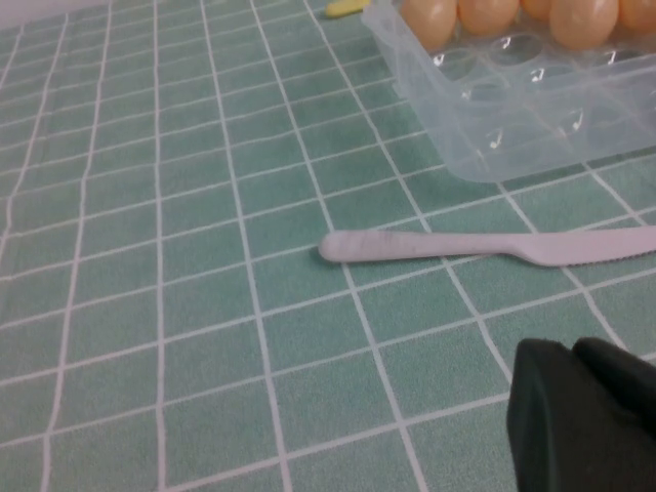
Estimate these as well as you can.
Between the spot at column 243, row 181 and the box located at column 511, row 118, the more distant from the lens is the spot at column 243, row 181.
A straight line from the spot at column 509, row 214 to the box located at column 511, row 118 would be 5.0 cm long.
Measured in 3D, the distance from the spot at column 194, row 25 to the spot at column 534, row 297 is 48.8 cm.
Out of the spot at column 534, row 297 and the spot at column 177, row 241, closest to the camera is the spot at column 534, row 297.
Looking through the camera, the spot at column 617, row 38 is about 44.1 cm away.
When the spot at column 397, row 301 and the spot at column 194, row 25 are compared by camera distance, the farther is the spot at column 194, row 25.
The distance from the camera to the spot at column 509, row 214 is 33.5 cm.
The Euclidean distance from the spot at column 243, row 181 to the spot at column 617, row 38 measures 28.0 cm.
